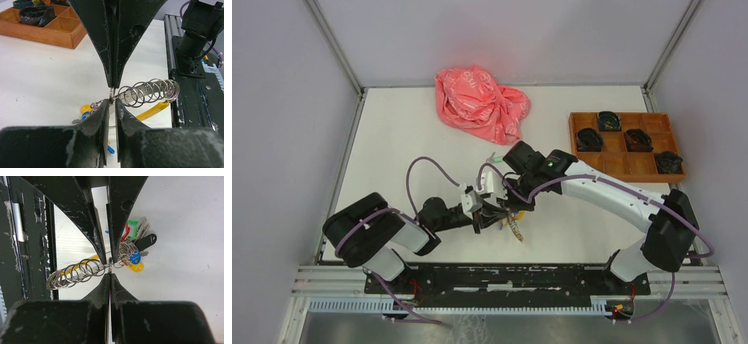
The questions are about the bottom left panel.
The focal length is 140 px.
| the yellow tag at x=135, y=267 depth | 27 cm |
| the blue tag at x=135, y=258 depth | 25 cm |
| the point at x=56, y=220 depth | 25 cm |
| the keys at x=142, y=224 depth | 25 cm |
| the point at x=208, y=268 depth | 27 cm |
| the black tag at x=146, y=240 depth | 25 cm |
